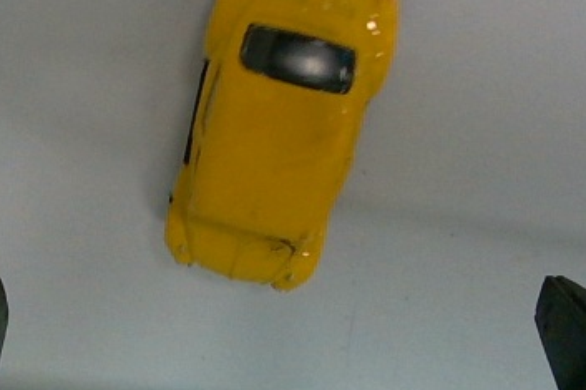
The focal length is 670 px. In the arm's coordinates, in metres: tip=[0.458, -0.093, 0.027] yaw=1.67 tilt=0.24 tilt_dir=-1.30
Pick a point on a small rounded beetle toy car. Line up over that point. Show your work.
Small rounded beetle toy car: pixel (302, 25)
Going straight down, the gripper lands at: (300, 96)
Offset right in the picture ≈ -0.002 m
Offset up in the picture ≈ 0.013 m
Picture right, in the arm's axes = (cos(yaw), sin(yaw)) = (cos(1.67), sin(1.67)) = (-0.099, 0.995)
Picture up, in the arm's axes = (-sin(yaw), cos(yaw)) = (-0.995, -0.099)
Move = offset right × picture right + offset up × picture up = -0.002 × (-0.099, 0.995) + 0.013 × (-0.995, -0.099) = (-0.013, -0.003) m
Goal = tip + move = (0.458, -0.093) + (-0.013, -0.003) = (0.445, -0.096) m
Length of the move = √((-0.013)² + (-0.003)²) = 0.013 m
Lined up to begin with (within 0.02 m)? 0.013 < 0.02, so yes
